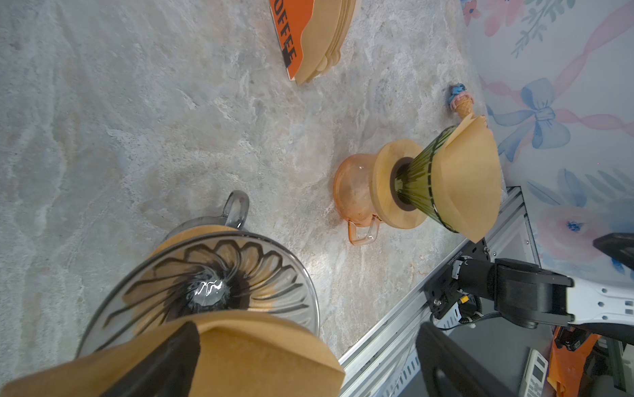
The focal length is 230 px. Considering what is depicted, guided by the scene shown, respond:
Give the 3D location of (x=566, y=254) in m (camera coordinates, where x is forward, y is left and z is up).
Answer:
(0.583, -0.620, -0.130)

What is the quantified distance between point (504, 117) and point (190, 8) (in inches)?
26.81

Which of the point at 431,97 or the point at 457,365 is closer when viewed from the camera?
the point at 457,365

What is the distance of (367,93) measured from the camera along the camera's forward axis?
1.253ft

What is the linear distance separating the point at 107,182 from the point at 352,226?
0.282m

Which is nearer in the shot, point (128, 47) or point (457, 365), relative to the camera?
point (457, 365)

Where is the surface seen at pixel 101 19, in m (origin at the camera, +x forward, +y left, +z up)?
(0.225, 0.217, 0.168)

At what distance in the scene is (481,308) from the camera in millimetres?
493

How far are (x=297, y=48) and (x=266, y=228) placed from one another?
215 millimetres

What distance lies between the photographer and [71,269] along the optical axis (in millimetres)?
207

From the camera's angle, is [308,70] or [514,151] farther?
[514,151]

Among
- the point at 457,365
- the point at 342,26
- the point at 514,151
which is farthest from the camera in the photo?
the point at 514,151

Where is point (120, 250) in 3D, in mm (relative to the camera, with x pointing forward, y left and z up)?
(225, 201, -50)

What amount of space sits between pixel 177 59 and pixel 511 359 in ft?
2.811

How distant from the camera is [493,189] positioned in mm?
233

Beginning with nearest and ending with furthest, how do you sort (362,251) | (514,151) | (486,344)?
(362,251)
(486,344)
(514,151)

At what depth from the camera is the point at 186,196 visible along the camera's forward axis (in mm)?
254

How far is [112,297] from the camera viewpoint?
0.289 ft

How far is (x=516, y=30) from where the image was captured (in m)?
0.503

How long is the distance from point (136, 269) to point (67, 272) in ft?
0.662

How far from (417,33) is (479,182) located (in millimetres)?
344

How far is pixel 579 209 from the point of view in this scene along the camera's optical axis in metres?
0.530

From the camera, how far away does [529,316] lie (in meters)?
0.338
